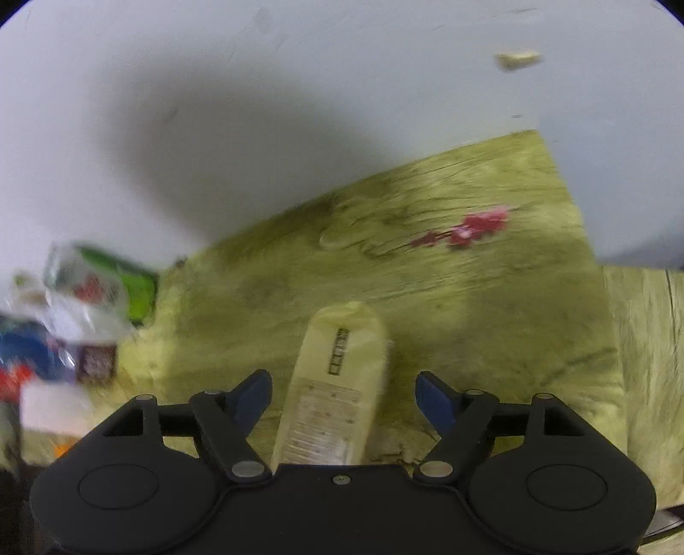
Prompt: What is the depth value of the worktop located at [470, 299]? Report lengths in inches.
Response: 7.2 inches

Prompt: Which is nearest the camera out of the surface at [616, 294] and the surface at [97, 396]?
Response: the surface at [616, 294]

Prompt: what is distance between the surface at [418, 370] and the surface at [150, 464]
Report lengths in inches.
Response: 6.3 inches

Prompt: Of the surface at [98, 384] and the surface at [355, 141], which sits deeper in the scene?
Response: the surface at [98, 384]

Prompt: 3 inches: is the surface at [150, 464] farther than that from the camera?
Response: no

